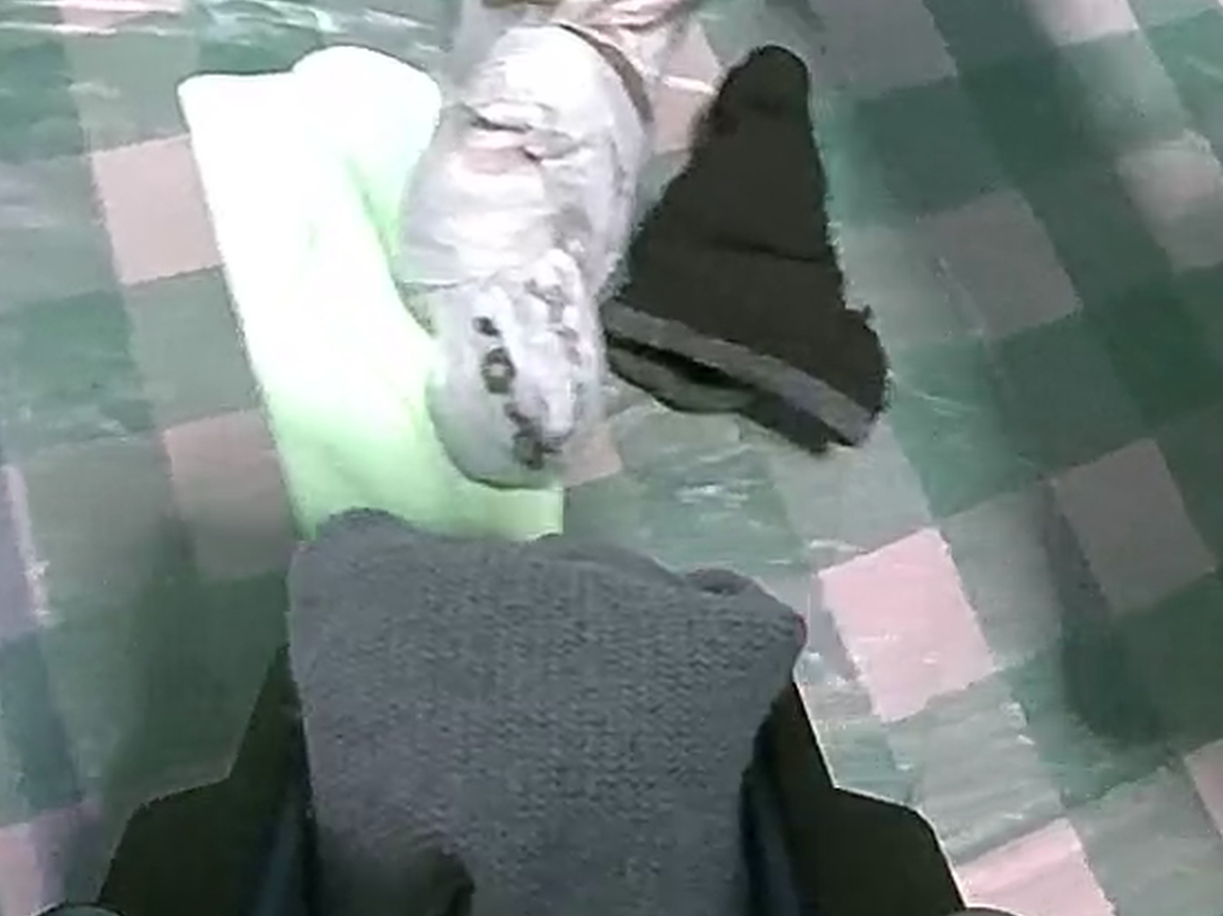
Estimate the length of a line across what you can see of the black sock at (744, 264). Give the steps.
Physical size ~ 4.8 cm
Edge pixels: (607, 302), (833, 240)
Apparent size = sqrt((833 - 607)**2 + (302 - 240)**2) = 234 px
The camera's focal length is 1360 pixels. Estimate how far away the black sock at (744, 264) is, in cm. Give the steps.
Distance from the camera = focal length * physical size / apparent size = 1360 * 4.8 / 234 = 27.9 cm
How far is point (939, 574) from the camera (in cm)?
27.2
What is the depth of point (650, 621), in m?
0.098
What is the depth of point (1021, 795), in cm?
24.9
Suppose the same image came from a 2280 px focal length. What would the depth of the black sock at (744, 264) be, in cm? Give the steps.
Distance from the camera = focal length * physical size / apparent size = 2280 * 4.8 / 234 = 46.8 cm
